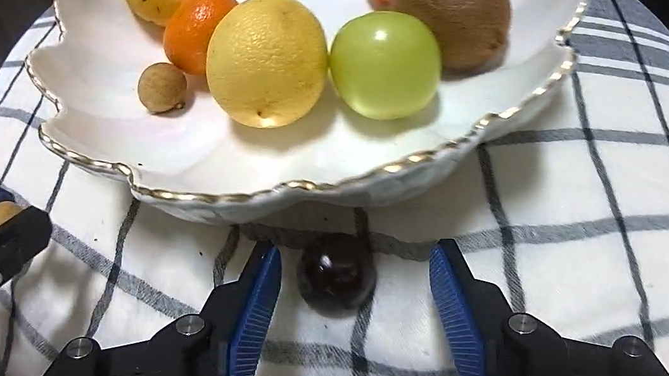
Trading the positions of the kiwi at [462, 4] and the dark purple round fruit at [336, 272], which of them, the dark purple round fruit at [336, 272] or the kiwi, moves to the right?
the dark purple round fruit

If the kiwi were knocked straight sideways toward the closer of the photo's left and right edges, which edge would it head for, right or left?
right

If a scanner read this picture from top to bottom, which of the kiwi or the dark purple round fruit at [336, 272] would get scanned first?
the kiwi

